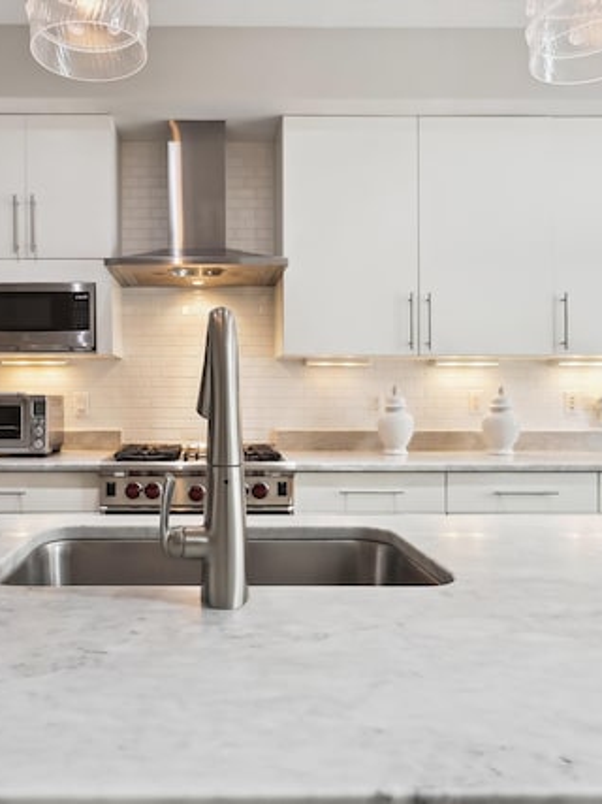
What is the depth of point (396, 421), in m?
3.294
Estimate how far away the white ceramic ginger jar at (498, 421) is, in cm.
329.5
